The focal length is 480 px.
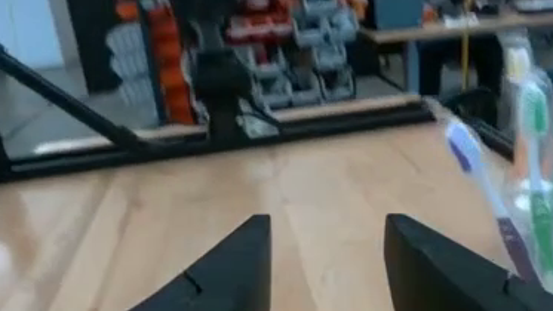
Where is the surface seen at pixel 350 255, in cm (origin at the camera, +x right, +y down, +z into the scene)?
(7.1, 9.6, 46.2)

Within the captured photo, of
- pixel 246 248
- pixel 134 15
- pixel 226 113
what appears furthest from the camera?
pixel 134 15

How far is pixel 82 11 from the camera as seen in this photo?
411.7 cm

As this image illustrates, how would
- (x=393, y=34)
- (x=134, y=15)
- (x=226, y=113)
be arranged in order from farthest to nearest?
(x=134, y=15)
(x=393, y=34)
(x=226, y=113)

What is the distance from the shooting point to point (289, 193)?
0.60 m

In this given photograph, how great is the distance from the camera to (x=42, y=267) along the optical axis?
49.6 centimetres

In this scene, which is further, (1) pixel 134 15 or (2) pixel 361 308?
(1) pixel 134 15

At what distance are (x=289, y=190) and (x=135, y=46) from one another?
92.44 inches

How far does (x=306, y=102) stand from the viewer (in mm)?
2405

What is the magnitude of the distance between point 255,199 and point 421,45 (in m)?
2.38

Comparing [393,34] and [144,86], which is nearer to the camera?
[393,34]

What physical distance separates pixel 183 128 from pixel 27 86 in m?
0.26

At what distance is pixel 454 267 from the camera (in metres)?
0.08

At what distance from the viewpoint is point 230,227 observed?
1.756 feet

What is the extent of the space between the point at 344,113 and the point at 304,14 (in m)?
1.55

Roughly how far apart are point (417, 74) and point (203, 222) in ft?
7.86

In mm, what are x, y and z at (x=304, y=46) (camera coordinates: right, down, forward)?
(138, -528, 2330)

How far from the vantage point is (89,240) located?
539 mm

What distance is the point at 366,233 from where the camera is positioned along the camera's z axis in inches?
19.52

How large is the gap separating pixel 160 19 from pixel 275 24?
69.9 cm

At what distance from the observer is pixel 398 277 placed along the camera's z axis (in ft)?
0.32

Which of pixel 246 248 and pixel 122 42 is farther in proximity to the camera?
pixel 122 42

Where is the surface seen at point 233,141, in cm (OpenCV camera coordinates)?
(-6.8, -2.2, 76.8)
